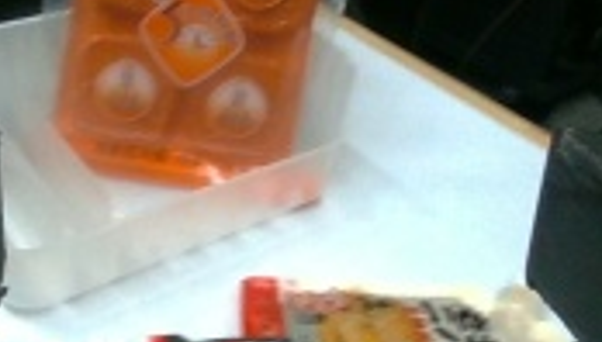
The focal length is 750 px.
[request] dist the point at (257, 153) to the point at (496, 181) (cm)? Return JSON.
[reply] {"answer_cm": 16.9}
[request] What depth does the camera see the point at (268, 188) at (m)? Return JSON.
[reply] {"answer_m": 0.431}
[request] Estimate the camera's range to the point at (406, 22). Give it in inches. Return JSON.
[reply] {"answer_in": 70.6}
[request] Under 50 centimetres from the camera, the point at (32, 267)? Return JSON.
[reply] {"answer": true}
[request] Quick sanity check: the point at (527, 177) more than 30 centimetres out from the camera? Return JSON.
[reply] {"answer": true}
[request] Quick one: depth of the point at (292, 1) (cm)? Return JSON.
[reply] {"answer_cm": 44.9}
